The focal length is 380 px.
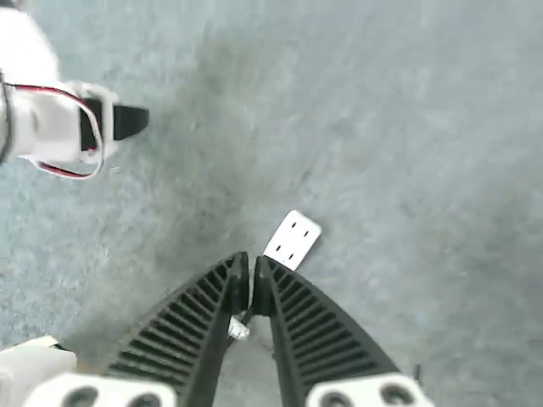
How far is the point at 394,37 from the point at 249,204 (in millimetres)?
207

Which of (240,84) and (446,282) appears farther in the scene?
(240,84)

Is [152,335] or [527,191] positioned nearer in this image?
[152,335]

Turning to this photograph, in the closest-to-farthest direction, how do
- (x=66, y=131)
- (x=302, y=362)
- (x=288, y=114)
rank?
(x=302, y=362) → (x=66, y=131) → (x=288, y=114)

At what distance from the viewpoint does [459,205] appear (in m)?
0.33

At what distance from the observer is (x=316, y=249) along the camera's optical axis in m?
0.33

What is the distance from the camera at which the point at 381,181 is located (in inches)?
13.19

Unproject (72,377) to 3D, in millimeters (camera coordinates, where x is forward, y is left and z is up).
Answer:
(74, 40, -33)

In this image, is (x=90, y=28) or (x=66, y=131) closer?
(x=66, y=131)

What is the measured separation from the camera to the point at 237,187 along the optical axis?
1.105 feet

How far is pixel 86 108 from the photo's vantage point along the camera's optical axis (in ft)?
0.82

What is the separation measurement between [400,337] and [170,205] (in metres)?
0.22

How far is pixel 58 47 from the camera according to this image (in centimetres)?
36.5

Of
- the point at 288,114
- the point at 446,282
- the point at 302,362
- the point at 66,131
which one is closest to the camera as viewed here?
the point at 302,362

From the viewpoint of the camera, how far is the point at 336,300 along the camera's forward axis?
0.32 meters

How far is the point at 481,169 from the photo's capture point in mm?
335

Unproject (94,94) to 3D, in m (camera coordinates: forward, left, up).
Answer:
(0.260, 0.125, 0.074)

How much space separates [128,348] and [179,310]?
0.056 feet

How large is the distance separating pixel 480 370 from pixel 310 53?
307mm

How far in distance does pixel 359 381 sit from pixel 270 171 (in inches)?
10.65

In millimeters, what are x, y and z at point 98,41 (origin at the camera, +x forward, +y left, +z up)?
(365, 172, 154)

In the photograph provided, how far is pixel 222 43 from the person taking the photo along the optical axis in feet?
1.18

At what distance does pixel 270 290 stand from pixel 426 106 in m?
0.29
